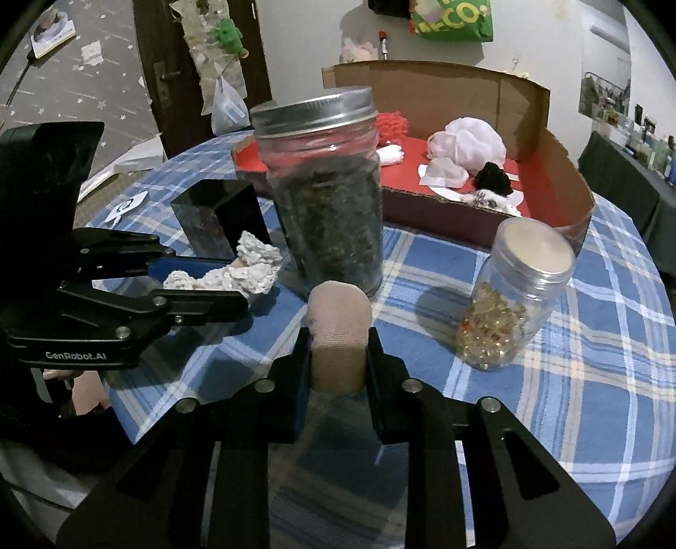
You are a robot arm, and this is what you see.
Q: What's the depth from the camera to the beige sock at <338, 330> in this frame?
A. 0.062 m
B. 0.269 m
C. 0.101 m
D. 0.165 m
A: C.
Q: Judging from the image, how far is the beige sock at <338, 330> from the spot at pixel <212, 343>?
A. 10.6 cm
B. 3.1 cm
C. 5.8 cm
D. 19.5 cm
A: A.
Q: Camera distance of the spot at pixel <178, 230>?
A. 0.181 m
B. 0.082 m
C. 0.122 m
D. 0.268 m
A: D.
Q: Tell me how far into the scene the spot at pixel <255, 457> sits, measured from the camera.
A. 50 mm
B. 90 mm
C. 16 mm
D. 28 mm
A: A.
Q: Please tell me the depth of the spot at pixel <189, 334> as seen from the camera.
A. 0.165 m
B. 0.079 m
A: A.
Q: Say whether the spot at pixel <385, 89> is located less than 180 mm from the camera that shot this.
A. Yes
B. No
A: B.
